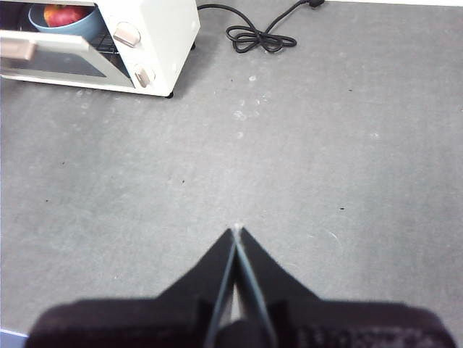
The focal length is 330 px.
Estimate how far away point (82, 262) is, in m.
0.46
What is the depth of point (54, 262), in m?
0.47
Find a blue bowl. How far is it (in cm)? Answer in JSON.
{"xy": [90, 25], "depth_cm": 51.6}
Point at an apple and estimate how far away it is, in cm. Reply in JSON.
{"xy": [56, 14], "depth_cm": 51.6}
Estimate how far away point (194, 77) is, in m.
0.65
